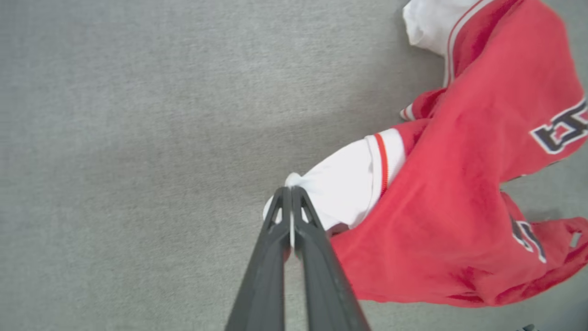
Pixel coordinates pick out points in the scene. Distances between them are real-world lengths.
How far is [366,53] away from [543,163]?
15.5cm

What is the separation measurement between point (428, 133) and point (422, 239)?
0.062 m

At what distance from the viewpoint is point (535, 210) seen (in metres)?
0.220

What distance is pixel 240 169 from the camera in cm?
18.4

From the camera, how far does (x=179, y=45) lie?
7.34 inches

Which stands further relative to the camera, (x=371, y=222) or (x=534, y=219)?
(x=534, y=219)

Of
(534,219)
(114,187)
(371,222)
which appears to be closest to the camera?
(371,222)

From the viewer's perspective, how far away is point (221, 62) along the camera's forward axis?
0.618ft

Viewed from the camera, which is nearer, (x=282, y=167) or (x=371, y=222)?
(x=371, y=222)

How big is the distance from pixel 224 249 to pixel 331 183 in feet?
0.384

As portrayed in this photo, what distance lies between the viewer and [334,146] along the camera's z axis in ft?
0.631

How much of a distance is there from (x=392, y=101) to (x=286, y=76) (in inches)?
3.81

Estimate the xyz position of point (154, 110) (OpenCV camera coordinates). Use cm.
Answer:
(-11.2, -4.0, 18.0)

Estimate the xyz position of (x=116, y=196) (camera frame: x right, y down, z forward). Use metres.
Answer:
(-0.138, 0.029, 0.172)

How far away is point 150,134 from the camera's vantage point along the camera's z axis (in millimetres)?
178

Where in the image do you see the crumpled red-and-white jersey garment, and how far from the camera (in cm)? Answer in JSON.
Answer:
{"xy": [460, 193], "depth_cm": 12.4}

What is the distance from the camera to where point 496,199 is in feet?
0.403

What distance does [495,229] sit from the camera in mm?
123
